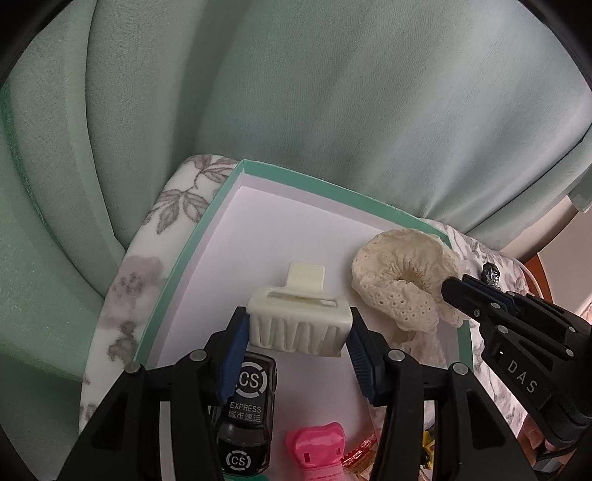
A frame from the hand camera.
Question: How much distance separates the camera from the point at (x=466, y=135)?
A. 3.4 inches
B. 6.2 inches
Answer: B.

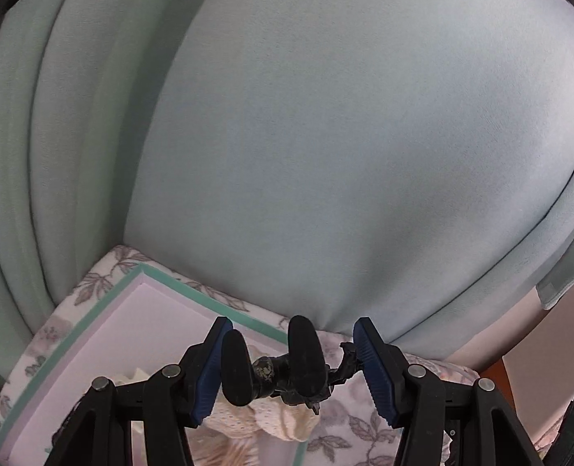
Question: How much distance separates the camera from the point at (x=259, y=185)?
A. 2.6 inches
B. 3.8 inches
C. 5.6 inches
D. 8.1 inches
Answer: D.

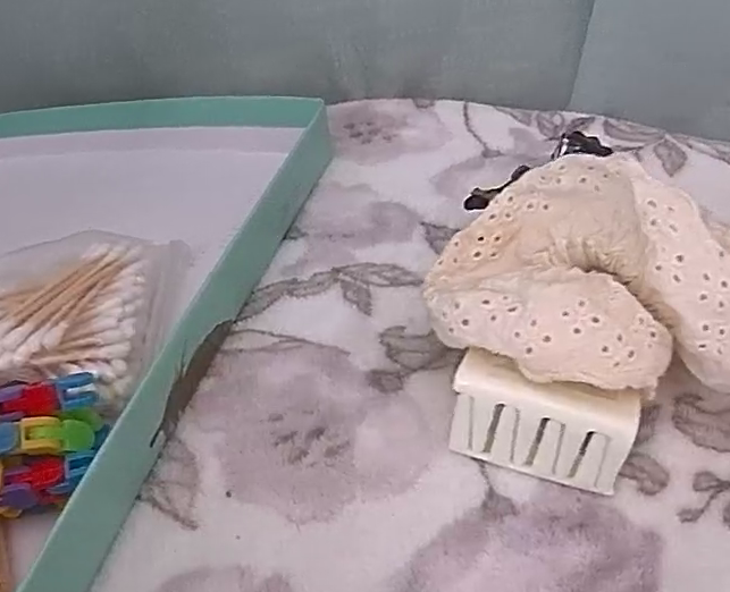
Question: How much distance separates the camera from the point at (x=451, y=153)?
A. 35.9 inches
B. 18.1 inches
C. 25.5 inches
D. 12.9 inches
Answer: D.

